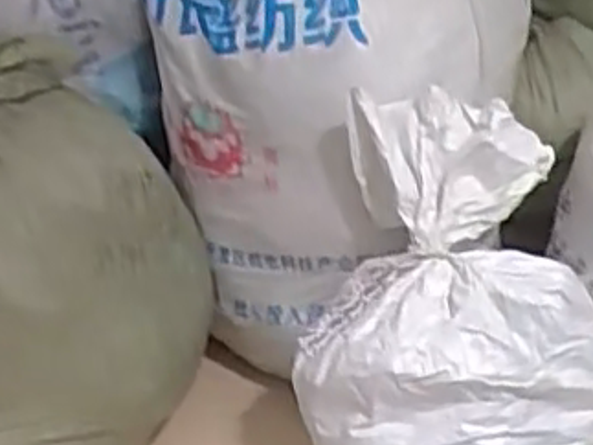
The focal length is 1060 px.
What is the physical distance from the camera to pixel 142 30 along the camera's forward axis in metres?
1.563

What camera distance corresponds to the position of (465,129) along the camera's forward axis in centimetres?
121.3

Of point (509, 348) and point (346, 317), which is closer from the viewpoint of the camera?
point (509, 348)

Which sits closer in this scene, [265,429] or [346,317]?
[346,317]

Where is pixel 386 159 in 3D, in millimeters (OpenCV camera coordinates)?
(105, -73, 1229)

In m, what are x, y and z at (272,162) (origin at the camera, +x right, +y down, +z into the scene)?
(-0.028, -0.075, 1.370)

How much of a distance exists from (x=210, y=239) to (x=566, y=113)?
54.7 cm

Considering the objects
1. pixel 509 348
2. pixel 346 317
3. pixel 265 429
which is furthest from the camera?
pixel 265 429

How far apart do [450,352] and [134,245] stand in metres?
0.449

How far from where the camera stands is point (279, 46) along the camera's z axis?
1342 millimetres

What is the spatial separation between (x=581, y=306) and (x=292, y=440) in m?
0.496

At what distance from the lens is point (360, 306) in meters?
1.248

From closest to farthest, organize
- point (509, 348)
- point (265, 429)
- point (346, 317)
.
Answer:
point (509, 348) → point (346, 317) → point (265, 429)

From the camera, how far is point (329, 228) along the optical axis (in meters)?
1.363

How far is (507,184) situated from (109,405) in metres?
0.561

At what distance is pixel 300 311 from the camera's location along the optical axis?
58.50 inches

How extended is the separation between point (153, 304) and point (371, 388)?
0.361 metres

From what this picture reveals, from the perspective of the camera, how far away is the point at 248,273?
1.498 meters

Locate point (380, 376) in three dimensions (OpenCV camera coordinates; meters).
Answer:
(0.093, 0.168, 1.158)

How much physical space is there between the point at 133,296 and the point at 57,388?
0.481 feet

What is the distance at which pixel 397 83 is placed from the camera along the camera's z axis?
1.350 meters

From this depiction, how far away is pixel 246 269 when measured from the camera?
4.900 ft

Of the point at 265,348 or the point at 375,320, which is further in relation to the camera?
the point at 265,348
